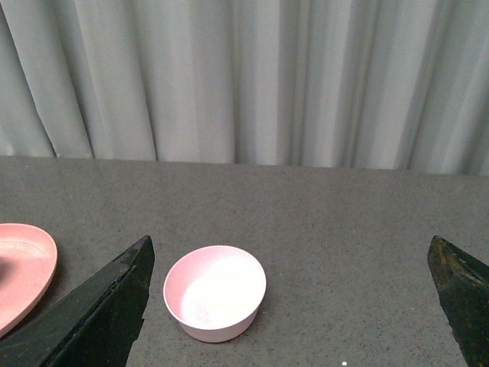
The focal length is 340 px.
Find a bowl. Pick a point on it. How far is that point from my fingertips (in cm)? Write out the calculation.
Where the fingertips would meet: at (283, 244), depth ≈ 10.0 cm
Bowl: at (215, 287), depth ≈ 44.1 cm
Forward = object depth − fingertip depth = 44.1 − 10.0 = 34.1 cm
Right of the fingertips ≈ -6.3 cm
Down from the fingertips ≈ 13.4 cm
Total distance = √(forward² + right² + down²) = √(34.1² + (-6.3)² + 13.4²) = 37.2 cm
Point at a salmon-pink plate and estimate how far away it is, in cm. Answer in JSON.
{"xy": [23, 248], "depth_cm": 49.4}
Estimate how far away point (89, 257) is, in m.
0.49
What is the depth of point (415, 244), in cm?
51.2
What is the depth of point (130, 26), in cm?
59.7
